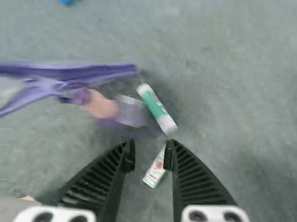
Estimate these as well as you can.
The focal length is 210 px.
Prompt: If I'm looking through this camera, how far away is the surface at (284, 29) in centimeters? Leave out the unit.
Response: 35.4

Prompt: Let me know the depth of the surface at (227, 36). Give it in centimeters. Leave out the unit.
Response: 36.6

Prompt: Range to the glue stick at pixel (157, 108) in centimeters? Leave out the unit.
Response: 29.9

Prompt: More than 11 centimeters between the camera and the surface at (266, 173)?
Response: Yes

Prompt: How far back from the lens is the surface at (203, 155) in centimeters? Leave out the unit.
Response: 27.7

Prompt: More than 50 centimeters between the camera and the surface at (248, 178)?
Response: No

